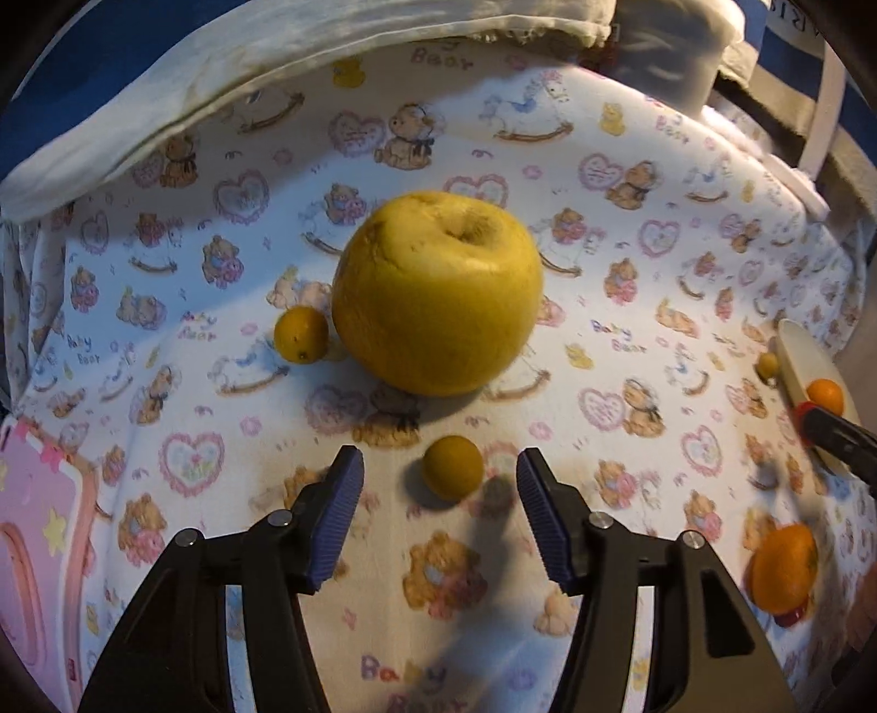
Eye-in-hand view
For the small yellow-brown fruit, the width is 0.024 m.
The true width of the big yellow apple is 0.079 m.
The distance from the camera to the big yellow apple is 0.105 m.
